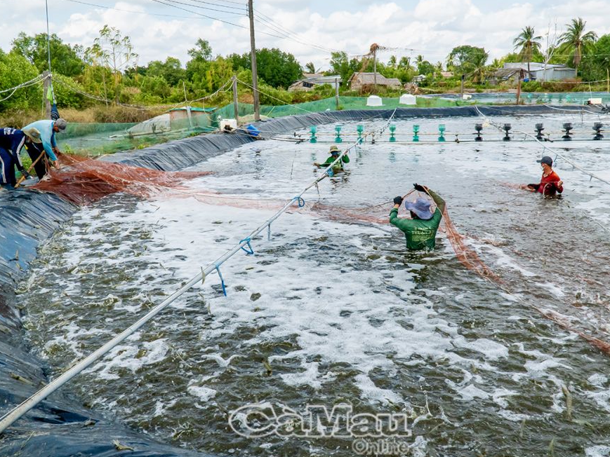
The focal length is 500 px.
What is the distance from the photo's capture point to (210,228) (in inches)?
405

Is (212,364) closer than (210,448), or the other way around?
(210,448)

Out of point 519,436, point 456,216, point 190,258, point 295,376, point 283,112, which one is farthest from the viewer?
point 283,112

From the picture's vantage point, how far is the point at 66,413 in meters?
4.19

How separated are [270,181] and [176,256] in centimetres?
671

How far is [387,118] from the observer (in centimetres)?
3909

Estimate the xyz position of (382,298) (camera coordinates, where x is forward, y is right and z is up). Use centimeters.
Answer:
(680, 107, -96)

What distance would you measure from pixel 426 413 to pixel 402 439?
426mm

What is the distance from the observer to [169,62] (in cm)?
6472

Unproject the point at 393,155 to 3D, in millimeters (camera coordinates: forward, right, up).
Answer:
(19678, 3525, 2921)

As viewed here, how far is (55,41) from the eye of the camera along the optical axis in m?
51.1

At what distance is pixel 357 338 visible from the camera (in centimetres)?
575

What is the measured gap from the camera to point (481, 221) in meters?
10.2

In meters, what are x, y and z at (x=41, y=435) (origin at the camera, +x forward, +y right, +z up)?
(3.45, -1.80, -1.42)

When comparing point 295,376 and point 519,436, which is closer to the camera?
point 519,436

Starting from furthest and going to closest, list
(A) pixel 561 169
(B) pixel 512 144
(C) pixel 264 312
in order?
1. (B) pixel 512 144
2. (A) pixel 561 169
3. (C) pixel 264 312

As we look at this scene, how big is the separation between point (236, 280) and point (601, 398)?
4926mm

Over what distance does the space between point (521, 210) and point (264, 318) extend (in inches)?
284

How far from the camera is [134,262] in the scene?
8310mm

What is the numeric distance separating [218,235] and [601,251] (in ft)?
22.3

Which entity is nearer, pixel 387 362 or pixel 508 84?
pixel 387 362

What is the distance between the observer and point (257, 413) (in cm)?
444

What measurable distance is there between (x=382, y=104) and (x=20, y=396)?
40.3 meters
